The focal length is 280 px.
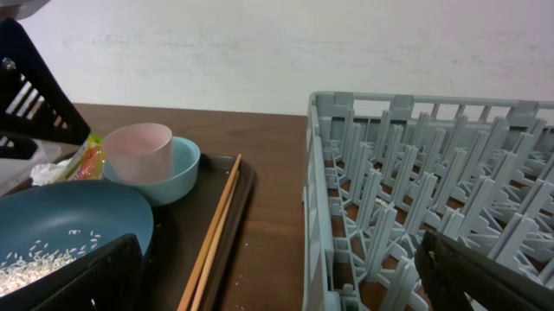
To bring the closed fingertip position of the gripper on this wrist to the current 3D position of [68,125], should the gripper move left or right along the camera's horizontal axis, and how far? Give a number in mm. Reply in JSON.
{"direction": "left", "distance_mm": 136}

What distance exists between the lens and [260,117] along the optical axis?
0.61 metres

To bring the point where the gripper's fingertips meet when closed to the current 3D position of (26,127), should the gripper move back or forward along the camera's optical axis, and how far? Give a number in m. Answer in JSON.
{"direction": "forward", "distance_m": 0.068}

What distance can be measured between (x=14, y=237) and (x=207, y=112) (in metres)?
0.40

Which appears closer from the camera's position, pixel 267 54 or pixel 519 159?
pixel 519 159

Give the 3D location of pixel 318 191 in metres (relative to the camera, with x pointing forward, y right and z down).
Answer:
(0.230, 0.036, 0.031)

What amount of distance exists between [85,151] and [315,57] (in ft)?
1.40

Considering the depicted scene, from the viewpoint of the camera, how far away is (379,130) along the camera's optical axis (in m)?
0.46

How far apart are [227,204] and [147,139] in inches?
5.03

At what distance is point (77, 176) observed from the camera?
36.2cm

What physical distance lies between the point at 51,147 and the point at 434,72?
707 millimetres

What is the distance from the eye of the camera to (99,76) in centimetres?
62.9

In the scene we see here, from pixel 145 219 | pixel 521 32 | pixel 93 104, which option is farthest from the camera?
pixel 93 104

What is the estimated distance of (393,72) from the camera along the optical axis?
55.6 cm

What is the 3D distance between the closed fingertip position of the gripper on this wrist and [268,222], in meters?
0.25

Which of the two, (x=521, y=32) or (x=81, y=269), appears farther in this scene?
(x=521, y=32)

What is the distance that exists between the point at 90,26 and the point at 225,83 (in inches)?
11.76

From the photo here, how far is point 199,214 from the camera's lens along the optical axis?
0.34 meters

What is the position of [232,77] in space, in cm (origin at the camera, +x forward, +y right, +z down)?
(59.7, -8.9, -16.3)

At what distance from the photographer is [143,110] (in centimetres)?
63.1

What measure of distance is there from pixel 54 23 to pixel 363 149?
2.207 feet

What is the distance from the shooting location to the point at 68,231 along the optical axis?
0.31 metres

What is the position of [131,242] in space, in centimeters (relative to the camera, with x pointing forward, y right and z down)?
(8.9, -4.6, 2.8)

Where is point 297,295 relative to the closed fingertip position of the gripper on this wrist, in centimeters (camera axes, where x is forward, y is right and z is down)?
(16.5, 2.1, 9.6)

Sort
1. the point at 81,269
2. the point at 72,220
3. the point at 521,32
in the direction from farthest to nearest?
the point at 521,32
the point at 72,220
the point at 81,269

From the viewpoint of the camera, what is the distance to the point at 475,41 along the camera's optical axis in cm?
51.2

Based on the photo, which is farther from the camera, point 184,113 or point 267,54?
point 184,113
